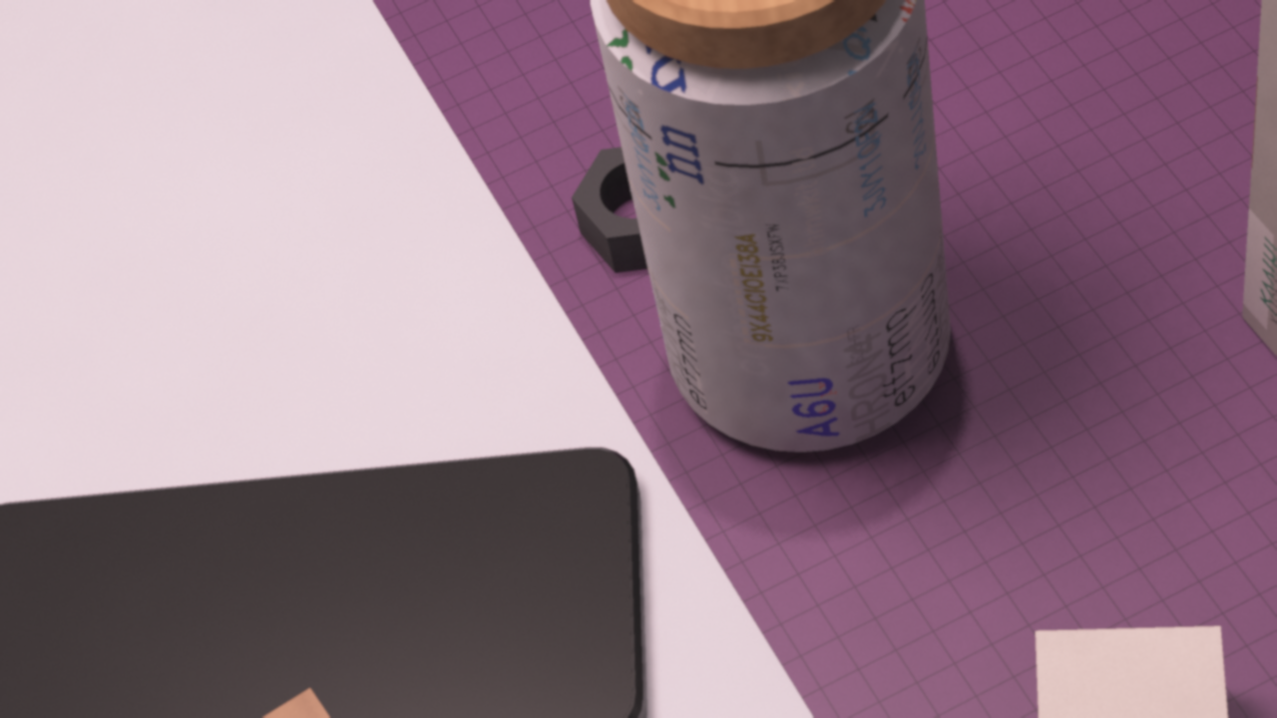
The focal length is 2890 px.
The 3D distance between pixel [593, 681] and pixel [447, 317] comes to 11 centimetres.
As far as I can tell, pixel [593, 681] is 59 centimetres from the camera.
Out of pixel [618, 621] and pixel [477, 87], the one further from the camera is pixel [477, 87].
Pixel [447, 317] has a depth from the camera of 66 centimetres.
Along the camera's viewing axis, pixel [138, 675] is 60 centimetres out.
